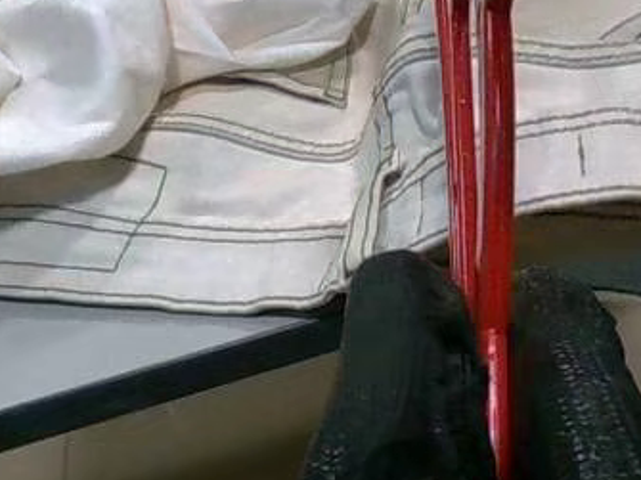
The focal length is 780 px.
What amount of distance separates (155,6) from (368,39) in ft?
0.299

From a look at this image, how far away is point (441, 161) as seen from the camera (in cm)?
22.0

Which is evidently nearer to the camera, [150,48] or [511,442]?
[511,442]

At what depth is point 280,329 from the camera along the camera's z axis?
0.239 metres

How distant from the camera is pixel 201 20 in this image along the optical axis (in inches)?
12.55

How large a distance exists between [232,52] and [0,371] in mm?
152

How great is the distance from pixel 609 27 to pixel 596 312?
9.14 inches

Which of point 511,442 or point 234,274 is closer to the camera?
point 511,442

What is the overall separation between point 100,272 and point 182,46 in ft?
0.334

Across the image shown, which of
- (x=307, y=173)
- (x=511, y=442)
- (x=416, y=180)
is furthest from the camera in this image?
(x=307, y=173)

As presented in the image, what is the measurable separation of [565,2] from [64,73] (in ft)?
0.629

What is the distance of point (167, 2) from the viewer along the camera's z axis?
0.317m

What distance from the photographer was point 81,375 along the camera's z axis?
9.33 inches

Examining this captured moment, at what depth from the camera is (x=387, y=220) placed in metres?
0.226

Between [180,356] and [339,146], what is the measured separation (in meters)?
0.107

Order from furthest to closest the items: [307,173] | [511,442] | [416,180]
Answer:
[307,173] → [416,180] → [511,442]

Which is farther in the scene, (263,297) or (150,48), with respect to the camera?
(150,48)

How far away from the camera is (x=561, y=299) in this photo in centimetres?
7.6

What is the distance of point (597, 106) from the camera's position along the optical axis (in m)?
0.210

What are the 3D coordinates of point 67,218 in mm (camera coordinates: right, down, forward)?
(-87, -7, 280)

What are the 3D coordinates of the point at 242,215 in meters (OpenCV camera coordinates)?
(-0.027, -0.008, 0.273)

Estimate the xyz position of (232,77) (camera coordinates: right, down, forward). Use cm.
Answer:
(-3.6, -6.7, 32.5)

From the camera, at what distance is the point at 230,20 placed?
31.9 cm
